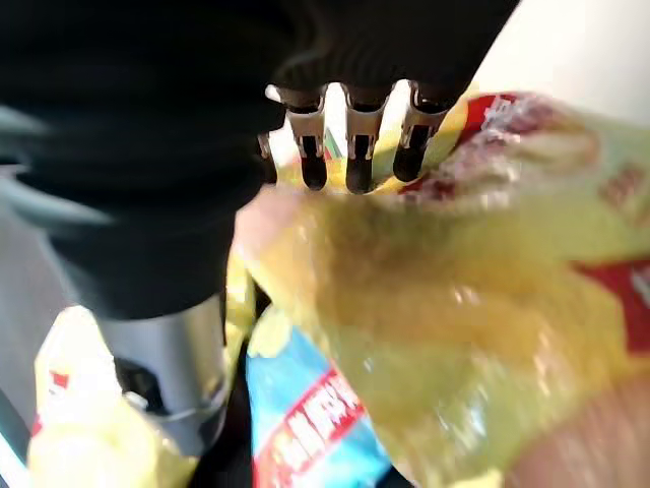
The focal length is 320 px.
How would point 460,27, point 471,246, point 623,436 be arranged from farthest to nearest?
1. point 471,246
2. point 623,436
3. point 460,27

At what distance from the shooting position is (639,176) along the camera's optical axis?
11.7 centimetres

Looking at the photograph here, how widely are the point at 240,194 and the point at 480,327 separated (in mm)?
95

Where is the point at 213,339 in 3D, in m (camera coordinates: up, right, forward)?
(-0.018, -0.022, 0.072)

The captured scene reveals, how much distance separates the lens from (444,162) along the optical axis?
14.0 centimetres

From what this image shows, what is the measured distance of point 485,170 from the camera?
13.2cm

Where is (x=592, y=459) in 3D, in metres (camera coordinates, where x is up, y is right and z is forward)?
(-0.055, 0.078, 0.087)

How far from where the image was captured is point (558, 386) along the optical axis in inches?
3.74

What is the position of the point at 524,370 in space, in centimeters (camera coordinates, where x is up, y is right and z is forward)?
(-3.5, 6.7, 10.0)

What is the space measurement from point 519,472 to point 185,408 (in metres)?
0.093

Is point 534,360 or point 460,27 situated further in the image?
point 534,360

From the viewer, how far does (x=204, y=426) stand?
0.083 meters

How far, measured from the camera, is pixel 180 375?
0.071m

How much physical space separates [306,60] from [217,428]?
9.2 centimetres

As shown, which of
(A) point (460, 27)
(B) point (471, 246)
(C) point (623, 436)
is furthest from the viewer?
(B) point (471, 246)

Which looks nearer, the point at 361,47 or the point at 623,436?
the point at 361,47

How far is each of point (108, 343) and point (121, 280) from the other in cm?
1.9

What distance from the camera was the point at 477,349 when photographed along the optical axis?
0.352 feet

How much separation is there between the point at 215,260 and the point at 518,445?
0.100 meters

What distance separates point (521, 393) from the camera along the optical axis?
98 millimetres

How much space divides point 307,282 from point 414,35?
8.3cm

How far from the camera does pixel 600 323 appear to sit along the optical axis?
0.330 feet

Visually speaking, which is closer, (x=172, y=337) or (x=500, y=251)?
(x=172, y=337)
